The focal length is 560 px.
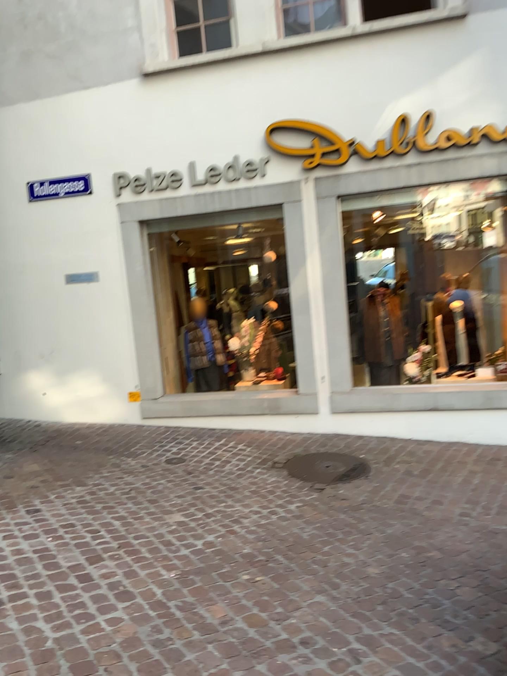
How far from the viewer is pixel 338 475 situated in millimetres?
4527

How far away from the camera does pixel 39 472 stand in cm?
443

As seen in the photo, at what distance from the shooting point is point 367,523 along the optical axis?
11.7ft

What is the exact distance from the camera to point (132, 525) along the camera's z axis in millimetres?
3447

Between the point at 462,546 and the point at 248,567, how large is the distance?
1.27 m

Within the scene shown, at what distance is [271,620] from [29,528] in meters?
1.68

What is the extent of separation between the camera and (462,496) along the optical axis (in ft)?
13.2

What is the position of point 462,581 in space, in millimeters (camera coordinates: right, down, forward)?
(1054, 1244, 2852)

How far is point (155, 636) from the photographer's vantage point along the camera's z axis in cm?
233

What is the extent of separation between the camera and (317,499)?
4.01 metres

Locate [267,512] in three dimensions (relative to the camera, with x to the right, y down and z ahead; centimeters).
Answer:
(8, 117, 374)

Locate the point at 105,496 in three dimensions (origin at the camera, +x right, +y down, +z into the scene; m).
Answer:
(-1.05, 1.13, 3.94)

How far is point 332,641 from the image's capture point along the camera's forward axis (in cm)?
233

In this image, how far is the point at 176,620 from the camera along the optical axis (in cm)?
244
